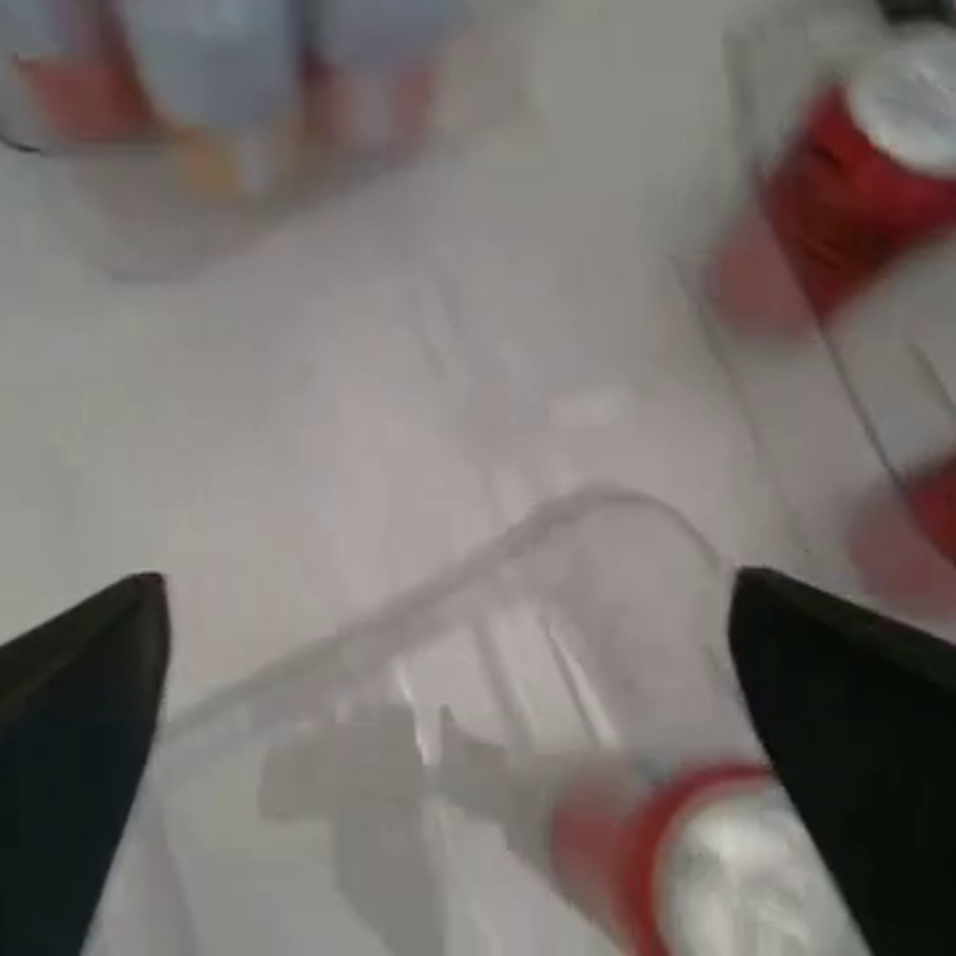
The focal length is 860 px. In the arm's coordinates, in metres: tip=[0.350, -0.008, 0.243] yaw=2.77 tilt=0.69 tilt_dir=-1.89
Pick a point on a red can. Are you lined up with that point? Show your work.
Red can: at (697, 856)
Spot straight below the gripper: (427, 726)
Offset right in the picture ~ 0.064 m
Offset up in the picture ~ -0.036 m
Picture right, in the arm's axes = (cos(yaw), sin(yaw)) = (cos(2.77), sin(2.77)) = (-0.932, 0.363)
Picture up, in the arm's axes = (-sin(yaw), cos(yaw)) = (-0.363, -0.932)
Move = offset right * picture right + offset up * picture up = 0.064 * (-0.932, 0.363) + (-0.036) * (-0.363, -0.932) = (-0.047, 0.057) m
Target = tip + move = (0.350, -0.008) + (-0.047, 0.057) = (0.303, 0.049) m
Distance to move = sqrt((-0.047)**2 + 0.057**2) = 0.074 m
Lined up (within 0.02 m)? 0.074 >= 0.02, so no
